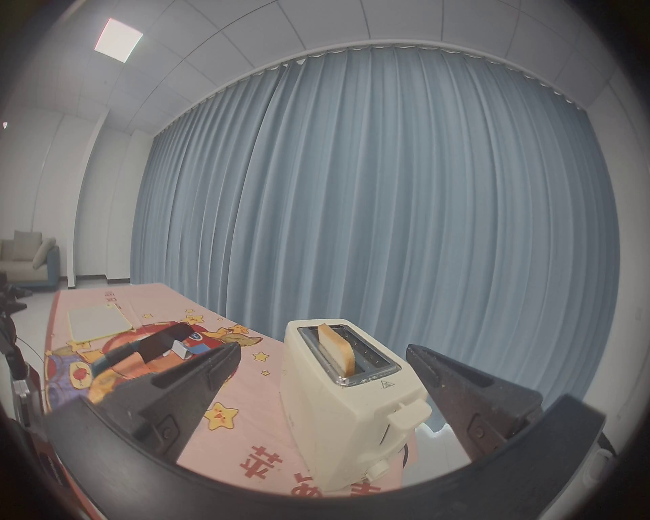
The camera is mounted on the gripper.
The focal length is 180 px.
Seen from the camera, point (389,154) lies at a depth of 86.4 centimeters.
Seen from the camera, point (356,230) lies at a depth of 91.4 centimeters.
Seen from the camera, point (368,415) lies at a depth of 11.8 centimeters.
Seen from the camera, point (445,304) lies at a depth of 78.3 centimeters.
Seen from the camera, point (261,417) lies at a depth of 22.6 centimeters.
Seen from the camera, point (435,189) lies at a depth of 78.1 centimeters.
